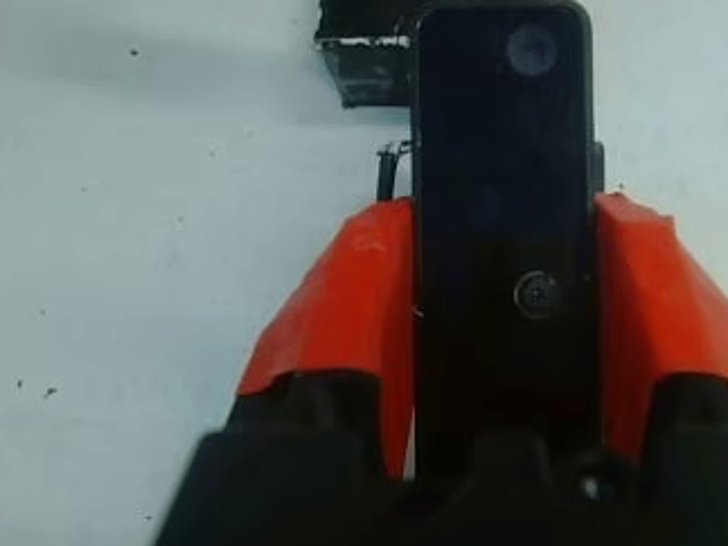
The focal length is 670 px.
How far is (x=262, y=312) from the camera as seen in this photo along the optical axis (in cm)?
16.6

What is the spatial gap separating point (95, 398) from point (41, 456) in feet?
0.054

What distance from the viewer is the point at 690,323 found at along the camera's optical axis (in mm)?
78

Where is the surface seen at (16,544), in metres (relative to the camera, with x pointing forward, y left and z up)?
(0.163, 0.074, -0.059)

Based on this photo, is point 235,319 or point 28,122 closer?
point 235,319

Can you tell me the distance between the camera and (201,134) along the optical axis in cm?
18.7

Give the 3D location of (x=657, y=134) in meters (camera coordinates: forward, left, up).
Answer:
(0.153, -0.070, 0.034)

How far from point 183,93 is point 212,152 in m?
0.021

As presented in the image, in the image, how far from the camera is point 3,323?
18.2cm

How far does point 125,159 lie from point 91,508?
0.086 metres

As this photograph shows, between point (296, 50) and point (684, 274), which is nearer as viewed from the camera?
point (684, 274)

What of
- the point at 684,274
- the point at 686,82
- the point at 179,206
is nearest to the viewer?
the point at 684,274

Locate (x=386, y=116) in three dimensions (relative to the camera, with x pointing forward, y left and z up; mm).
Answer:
(174, -6, 40)

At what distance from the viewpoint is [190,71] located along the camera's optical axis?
0.194m

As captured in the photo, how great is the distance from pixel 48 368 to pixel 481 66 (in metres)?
0.125

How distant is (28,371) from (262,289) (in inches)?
2.27

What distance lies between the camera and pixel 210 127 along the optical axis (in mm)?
187

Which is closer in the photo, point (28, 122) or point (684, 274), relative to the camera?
point (684, 274)

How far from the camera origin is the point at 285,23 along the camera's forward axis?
0.629 feet

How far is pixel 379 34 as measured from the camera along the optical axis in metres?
0.152

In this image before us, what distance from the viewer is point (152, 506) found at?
157mm

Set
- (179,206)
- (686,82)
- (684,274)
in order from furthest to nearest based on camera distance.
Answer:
(179,206) → (686,82) → (684,274)

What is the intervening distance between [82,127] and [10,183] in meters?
0.023
